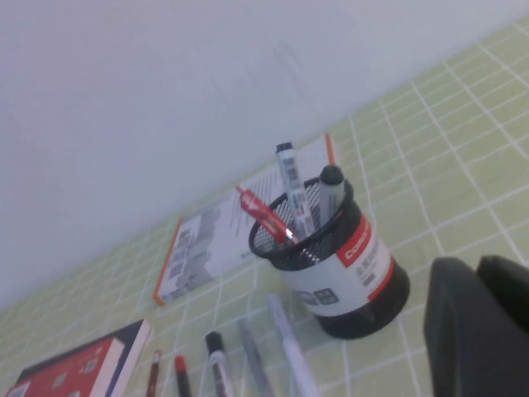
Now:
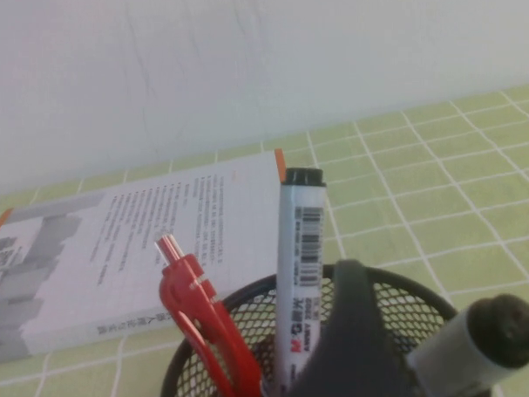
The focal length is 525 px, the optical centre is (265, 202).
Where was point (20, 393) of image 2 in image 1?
[211, 294]
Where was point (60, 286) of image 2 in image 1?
[218, 243]
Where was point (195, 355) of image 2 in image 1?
[262, 225]
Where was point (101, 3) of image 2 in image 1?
[199, 79]
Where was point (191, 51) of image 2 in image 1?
[259, 88]
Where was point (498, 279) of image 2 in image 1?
[444, 170]
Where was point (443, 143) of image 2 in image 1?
[433, 95]
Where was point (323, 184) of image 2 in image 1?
[293, 147]
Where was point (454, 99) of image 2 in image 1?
[447, 59]
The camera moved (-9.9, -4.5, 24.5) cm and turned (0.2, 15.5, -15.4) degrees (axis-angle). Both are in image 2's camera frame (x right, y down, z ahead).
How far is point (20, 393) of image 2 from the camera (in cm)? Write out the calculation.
Same point in image 1: (211, 294)
Lens distortion: small
With the camera's turn undone = (211, 294) rotated by (-0.2, -15.5, 15.4) degrees = (36, 264)
Disparity in y = 264 - 393 = -129 px
Pixels from centre = 264 - 202 = 62 px
Depth = (focal length * move down - pixels from centre * move ahead) / disparity = (525 * (-4.5) - 62 * 24.5) / (-129) = (-2362.5 - 1519) / (-129) = -3881.5 / (-129) = 30.1 cm
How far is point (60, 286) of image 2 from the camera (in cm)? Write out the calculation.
Same point in image 1: (218, 243)
Lens distortion: small
With the camera's turn undone = (218, 243) rotated by (-0.2, -15.5, 15.4) degrees = (59, 213)
Disparity in y = 213 - 286 = -73 px
Pixels from centre = 213 - 202 = 11 px
Depth = (focal length * move down - pixels from centre * move ahead) / disparity = (525 * (-4.5) - 11 * 24.5) / (-73) = (-2362.5 - 269.5) / (-73) = -2632 / (-73) = 36.1 cm
